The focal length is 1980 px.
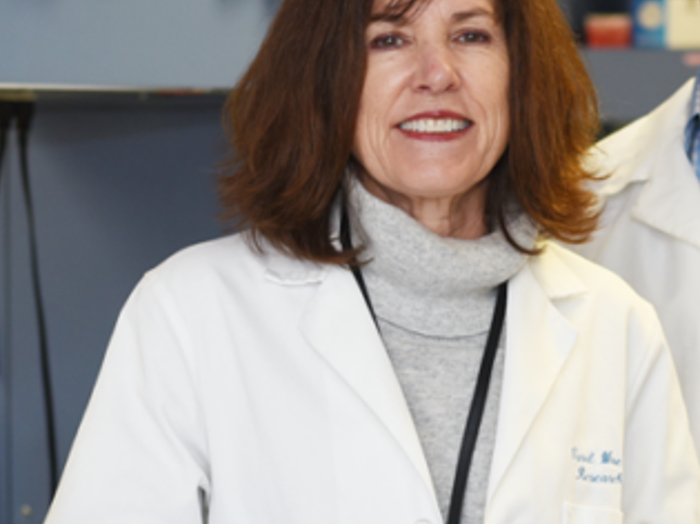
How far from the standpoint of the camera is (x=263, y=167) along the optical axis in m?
1.46

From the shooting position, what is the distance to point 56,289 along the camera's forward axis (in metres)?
2.54

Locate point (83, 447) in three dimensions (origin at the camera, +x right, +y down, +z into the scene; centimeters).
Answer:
(-18, 13, 139)

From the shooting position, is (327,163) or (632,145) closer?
(327,163)

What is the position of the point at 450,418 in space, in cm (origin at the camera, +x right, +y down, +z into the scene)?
(7, 11, 144)

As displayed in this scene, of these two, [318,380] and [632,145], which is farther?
[632,145]

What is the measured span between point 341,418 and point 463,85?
254mm

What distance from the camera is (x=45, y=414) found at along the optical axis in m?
2.55

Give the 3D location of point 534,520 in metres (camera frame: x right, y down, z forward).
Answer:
(0.13, 0.18, 1.39)

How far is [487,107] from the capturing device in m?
1.44

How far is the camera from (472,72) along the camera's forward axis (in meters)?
1.44

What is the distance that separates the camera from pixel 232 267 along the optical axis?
146 centimetres

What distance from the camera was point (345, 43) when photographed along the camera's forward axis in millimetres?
1435

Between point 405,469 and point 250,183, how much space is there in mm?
244

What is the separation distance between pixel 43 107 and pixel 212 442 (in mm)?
1206

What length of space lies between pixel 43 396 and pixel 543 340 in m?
1.22

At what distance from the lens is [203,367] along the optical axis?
141 centimetres

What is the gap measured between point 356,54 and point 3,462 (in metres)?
1.29

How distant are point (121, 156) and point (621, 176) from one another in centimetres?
75

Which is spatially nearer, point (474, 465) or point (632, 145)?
point (474, 465)

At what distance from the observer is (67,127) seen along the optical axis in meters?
2.53
